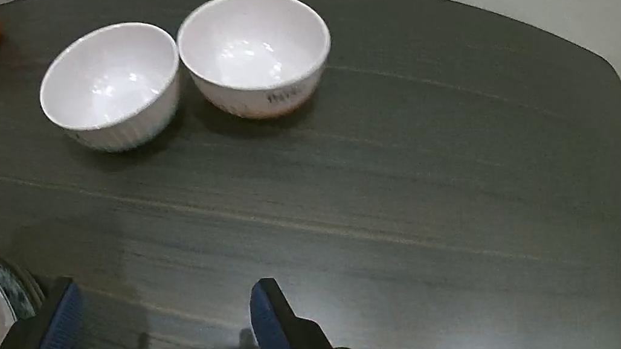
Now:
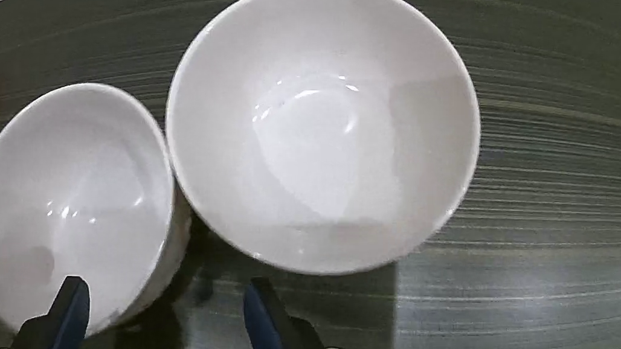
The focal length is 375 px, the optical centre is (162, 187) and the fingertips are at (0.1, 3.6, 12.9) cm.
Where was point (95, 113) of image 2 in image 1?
[131, 41]
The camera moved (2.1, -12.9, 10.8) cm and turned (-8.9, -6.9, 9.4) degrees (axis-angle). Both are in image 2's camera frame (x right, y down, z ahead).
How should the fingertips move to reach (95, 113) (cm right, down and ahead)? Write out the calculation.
Match in image 1: (131, 41)
Lens distortion: too large to triangulate
Estimated depth ≈ 16.4 cm
Right of the camera = (x - centre x) × depth / focal length = (95 - 162) × 16.4 / 375 = -2.9 cm
Down from the camera = (y - centre y) × depth / focal length = (113 - 187) × 16.4 / 375 = -3.2 cm
From the fingertips = (right, down, depth) - fingertips = (-2.9, -3.2, 16.4) - (0.1, 3.6, 12.9) = (-3.0, -6.8, 3.5) cm
Between the fingers? no
